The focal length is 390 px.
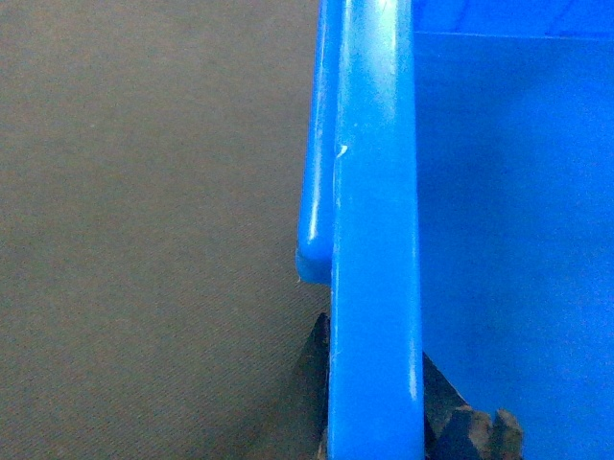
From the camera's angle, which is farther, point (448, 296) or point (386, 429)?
point (448, 296)

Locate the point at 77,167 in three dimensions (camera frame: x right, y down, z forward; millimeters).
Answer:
(-217, -66, 351)

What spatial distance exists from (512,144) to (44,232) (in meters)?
0.358

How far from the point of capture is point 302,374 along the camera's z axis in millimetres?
69

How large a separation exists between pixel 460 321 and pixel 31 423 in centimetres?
26.3

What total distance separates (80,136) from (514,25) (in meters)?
0.382

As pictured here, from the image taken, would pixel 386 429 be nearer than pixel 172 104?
Yes

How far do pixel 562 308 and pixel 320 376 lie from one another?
0.674 feet

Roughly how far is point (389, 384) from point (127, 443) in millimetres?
233

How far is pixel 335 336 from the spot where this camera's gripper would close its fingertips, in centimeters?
3.6

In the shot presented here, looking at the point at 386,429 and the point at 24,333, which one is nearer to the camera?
the point at 386,429

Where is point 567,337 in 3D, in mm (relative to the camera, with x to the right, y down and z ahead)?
(139, 55, 214)

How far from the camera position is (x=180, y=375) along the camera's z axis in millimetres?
252

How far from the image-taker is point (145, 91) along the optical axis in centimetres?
40.4

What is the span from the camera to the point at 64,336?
26.5cm

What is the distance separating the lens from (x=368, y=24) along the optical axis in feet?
0.269

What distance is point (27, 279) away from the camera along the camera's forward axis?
0.289 m

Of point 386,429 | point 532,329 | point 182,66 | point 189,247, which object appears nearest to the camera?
point 386,429

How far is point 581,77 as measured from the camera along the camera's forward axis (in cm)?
26.4

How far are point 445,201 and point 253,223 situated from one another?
0.490ft

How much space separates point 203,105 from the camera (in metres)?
0.389

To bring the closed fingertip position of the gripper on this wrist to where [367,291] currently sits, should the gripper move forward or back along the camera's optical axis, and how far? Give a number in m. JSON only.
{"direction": "back", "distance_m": 0.035}

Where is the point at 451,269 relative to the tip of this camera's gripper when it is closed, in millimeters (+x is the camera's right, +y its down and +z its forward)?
(70, -5, 126)

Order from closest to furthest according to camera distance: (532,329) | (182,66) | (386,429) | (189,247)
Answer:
(386,429) → (532,329) → (189,247) → (182,66)

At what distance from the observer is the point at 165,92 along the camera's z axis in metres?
0.402

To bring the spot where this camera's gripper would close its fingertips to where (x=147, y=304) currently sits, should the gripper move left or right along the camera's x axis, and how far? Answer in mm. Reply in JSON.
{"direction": "left", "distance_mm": 130}

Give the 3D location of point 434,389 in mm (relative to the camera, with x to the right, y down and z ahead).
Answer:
(20, 26, 67)
